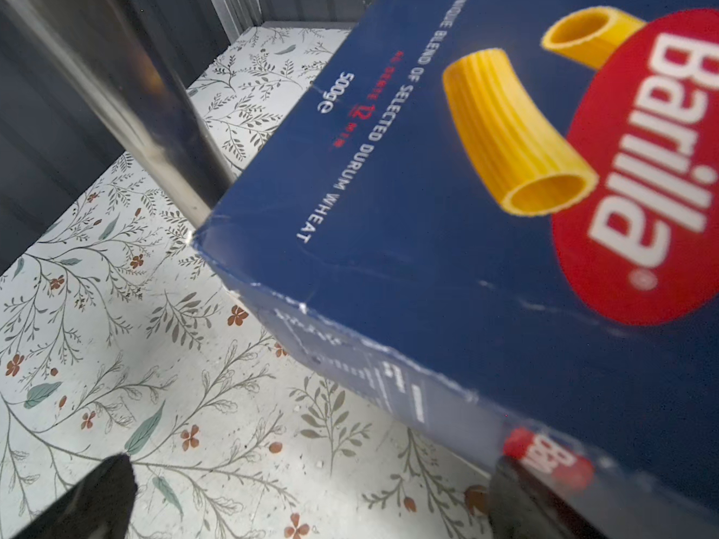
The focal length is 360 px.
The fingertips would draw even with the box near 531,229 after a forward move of 1.9 centimeters.
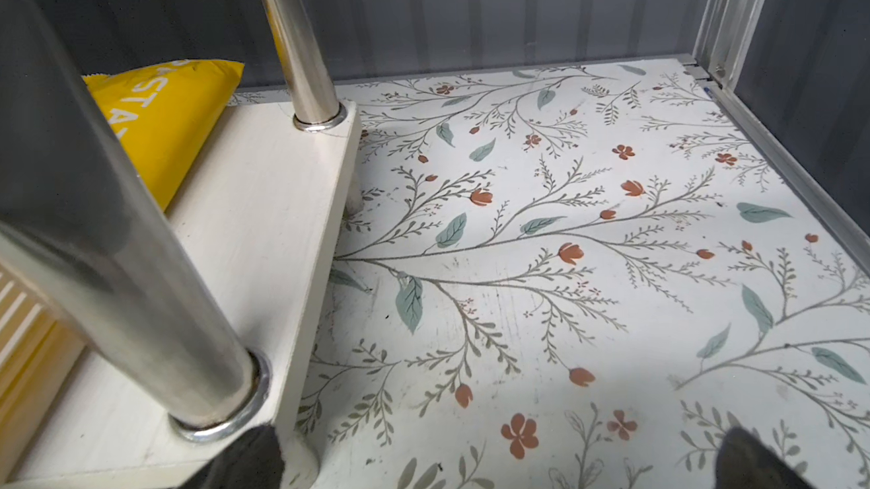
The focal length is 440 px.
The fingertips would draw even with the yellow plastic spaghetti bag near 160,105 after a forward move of 15.5 centimeters.
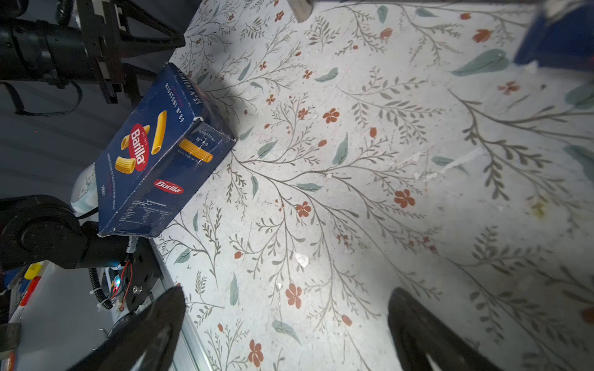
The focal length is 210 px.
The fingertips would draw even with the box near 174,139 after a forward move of 16.3 centimeters.
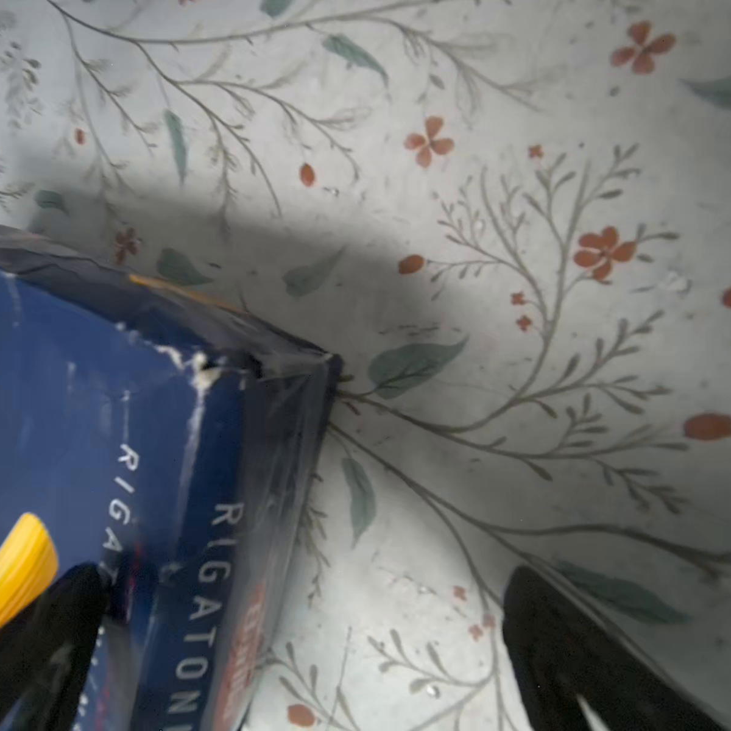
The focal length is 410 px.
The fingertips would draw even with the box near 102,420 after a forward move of 1.0 centimeters.
